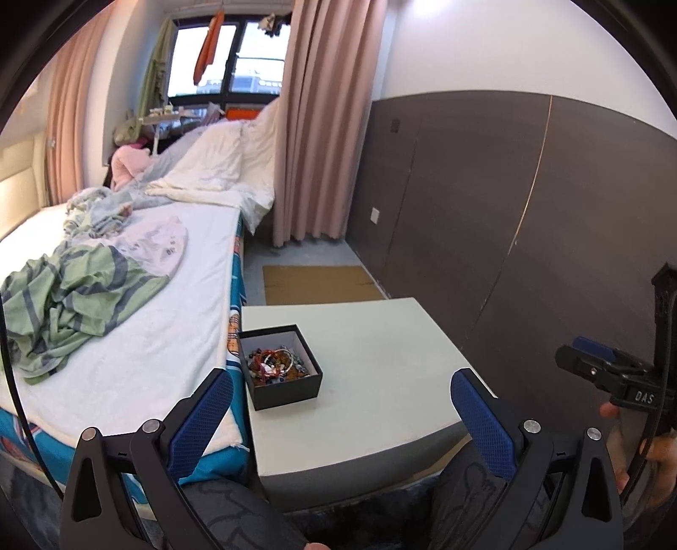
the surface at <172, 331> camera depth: 423 mm.
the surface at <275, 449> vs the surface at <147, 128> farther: The surface at <147, 128>.
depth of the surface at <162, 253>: 627 mm.
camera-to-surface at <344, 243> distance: 2115 mm.
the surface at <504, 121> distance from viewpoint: 642 mm.
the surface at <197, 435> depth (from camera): 72 mm.
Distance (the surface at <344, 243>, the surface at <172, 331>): 1799 mm.
